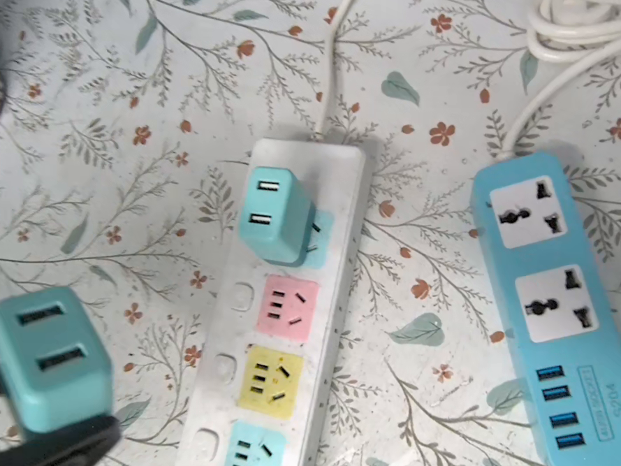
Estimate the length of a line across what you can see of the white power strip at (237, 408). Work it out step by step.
True span ≈ 8.1 cm
Edge pixels: (190, 396), (321, 430)
Span in pixels = √((321 − 190)² + (430 − 396)²) = 135 px
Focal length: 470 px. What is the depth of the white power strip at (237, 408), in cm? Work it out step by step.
Distance from the camera = focal length × true span ÷ span in pixels = 470 × 8.1 ÷ 135 = 28.2 cm
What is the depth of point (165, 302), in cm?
33.9
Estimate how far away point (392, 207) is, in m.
0.315
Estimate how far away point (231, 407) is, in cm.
27.8
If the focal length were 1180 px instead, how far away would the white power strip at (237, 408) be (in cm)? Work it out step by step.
Distance from the camera = focal length × true span ÷ span in pixels = 1180 × 8.1 ÷ 135 = 70.8 cm
